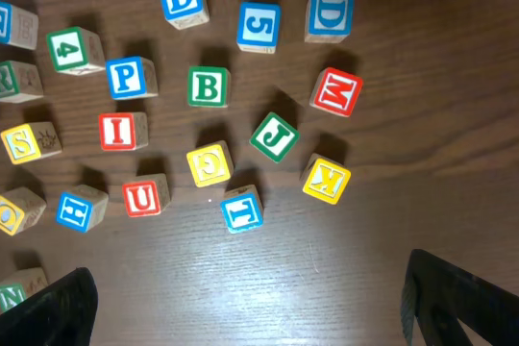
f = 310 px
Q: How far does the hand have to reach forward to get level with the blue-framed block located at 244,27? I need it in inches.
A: about 7.3 in
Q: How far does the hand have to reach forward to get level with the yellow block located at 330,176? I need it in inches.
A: about 6.1 in
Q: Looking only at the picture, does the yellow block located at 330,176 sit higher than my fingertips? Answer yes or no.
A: yes
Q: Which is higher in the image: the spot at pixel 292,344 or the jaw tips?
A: the jaw tips
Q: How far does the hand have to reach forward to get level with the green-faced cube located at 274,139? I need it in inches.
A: about 6.5 in
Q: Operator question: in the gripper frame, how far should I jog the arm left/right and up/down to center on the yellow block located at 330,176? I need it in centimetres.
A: right 7.1 cm, then down 3.6 cm
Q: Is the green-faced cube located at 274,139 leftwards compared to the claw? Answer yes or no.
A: no
